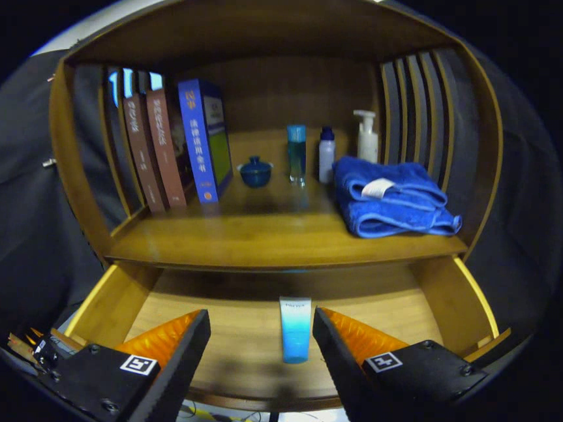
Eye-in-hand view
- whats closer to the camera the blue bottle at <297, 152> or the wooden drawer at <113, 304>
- The wooden drawer.
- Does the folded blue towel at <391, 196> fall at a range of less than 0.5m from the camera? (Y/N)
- Y.
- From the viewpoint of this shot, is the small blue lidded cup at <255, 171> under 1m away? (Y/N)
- Y.
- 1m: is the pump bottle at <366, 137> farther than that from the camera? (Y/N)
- N.
